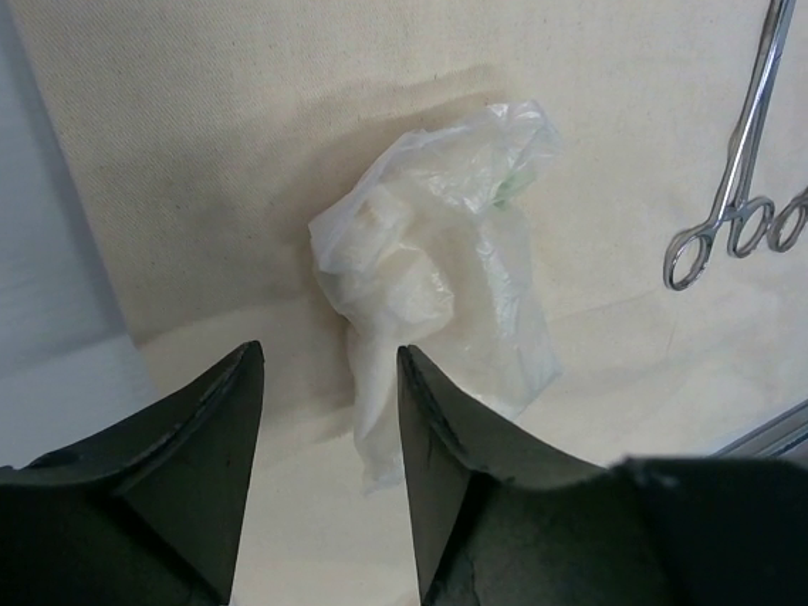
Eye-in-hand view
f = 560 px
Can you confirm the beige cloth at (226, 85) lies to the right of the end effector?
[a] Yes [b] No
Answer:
[b]
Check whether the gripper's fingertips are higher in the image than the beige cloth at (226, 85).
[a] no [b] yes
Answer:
[a]
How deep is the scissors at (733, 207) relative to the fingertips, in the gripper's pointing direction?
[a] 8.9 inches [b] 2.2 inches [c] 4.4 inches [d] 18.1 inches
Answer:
[c]
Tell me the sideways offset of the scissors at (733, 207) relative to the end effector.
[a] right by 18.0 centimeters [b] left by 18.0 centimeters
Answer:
[a]
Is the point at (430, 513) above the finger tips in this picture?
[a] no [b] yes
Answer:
[a]
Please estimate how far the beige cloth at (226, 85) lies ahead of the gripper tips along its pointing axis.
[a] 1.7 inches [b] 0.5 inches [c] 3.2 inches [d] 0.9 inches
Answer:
[a]
